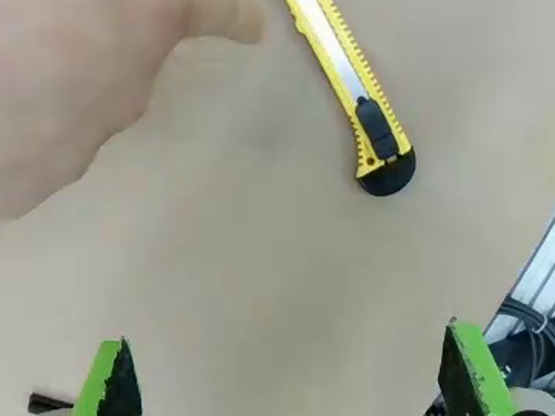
Determine whether the spot at pixel <182, 277> or the spot at pixel <518, 338> is closer to the camera. The spot at pixel <182, 277>.
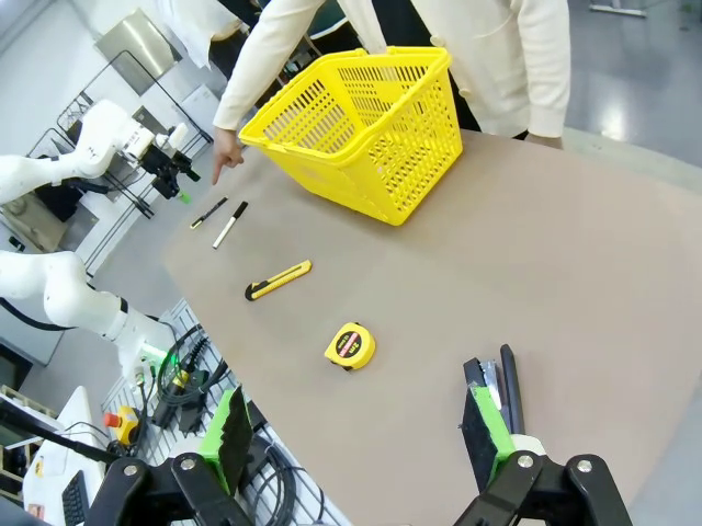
Determine whether the spot at pixel <139, 223> or the spot at pixel <576, 381> is closer to the camera. The spot at pixel <576, 381>.
